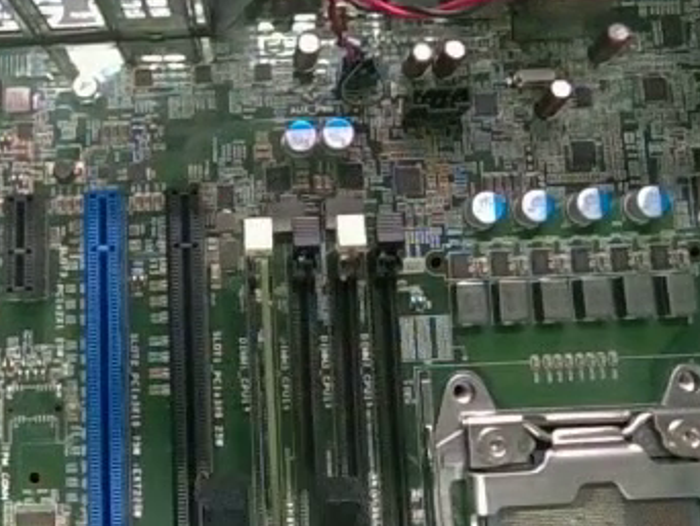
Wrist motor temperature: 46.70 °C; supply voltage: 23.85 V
> camera to the metal processor socket @ (592, 502) distance pls
I need it in metres.
approximately 0.207 meters
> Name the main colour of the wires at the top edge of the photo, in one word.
Red
> Report the point-to-point distance between the metal processor socket @ (592, 502) and the spot @ (271, 490). I need it in metres.
approximately 0.077 meters
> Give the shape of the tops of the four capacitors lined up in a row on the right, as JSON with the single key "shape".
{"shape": "round"}
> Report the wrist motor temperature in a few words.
46.70 °C
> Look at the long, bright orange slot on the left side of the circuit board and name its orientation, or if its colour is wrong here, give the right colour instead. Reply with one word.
Blue
